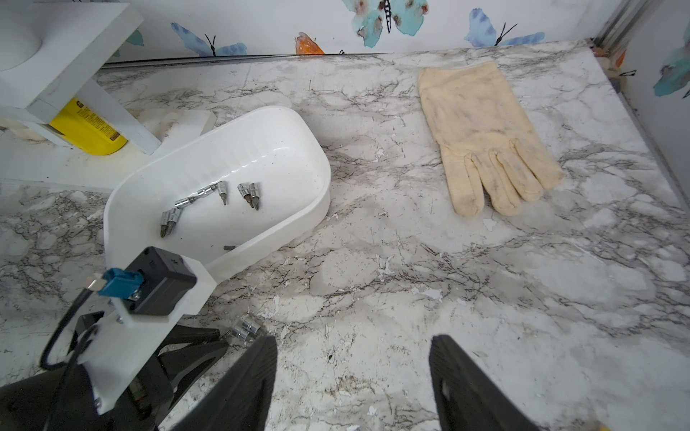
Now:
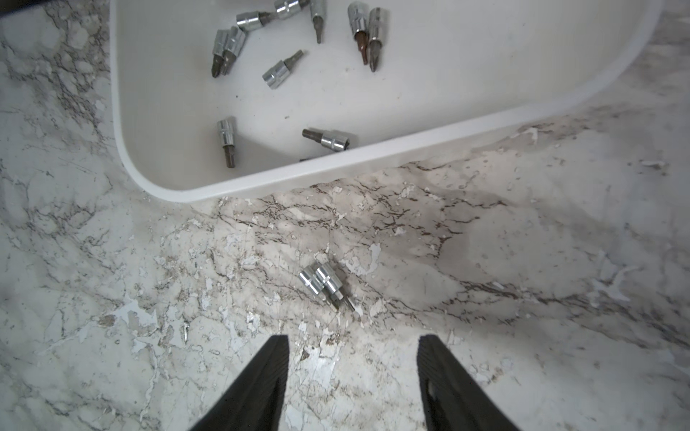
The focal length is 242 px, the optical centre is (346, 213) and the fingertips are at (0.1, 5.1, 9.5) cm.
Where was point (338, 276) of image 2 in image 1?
[257, 323]
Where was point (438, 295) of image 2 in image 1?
[314, 309]
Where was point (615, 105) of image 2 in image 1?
[362, 196]
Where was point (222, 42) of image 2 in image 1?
[166, 217]
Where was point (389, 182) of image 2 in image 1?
[276, 260]
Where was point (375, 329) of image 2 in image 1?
[285, 346]
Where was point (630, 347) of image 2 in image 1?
[402, 293]
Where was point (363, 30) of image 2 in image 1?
[247, 194]
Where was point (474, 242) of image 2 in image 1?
[324, 273]
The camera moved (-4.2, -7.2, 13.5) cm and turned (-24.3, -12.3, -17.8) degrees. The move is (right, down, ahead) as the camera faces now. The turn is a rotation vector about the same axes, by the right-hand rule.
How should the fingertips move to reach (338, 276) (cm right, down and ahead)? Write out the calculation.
In image 1: (257, 323)
Lens distortion: small, but non-square pixels can throw off triangulation
Depth by eye ≈ 16.3 cm
Right of the camera ≈ -0.5 cm
Down from the camera ≈ 3.9 cm
Offset = (right, down, depth) - fingertips = (-0.5, 3.9, 16.3) - (0.1, 5.1, 9.5) = (-0.6, -1.2, 6.8) cm
Would the fingertips close on that exact spot? no
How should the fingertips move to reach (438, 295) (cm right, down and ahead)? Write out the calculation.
In image 1: (314, 309)
Lens distortion: small
With the camera's turn undone = (314, 309) rotated by (24.3, 12.3, 17.8) degrees = (356, 197)
Shift in y = 197 - 295 = -98 px
Pixels from centre = 197 - 213 = -16 px
Depth = (focal length × move down - pixels from centre × move ahead) / shift = (242 × (-7.2) - (-16) × 13.5) / (-98) = (-1742.4 - (-216)) / (-98) = -1526.4 / (-98) = 15.6 cm
Right of the camera ≈ 5.9 cm
Down from the camera ≈ 4.9 cm
Offset = (right, down, depth) - fingertips = (5.9, 4.9, 15.6) - (0.1, 5.1, 9.5) = (5.8, -0.2, 6.1) cm
Would the fingertips close on that exact spot? no
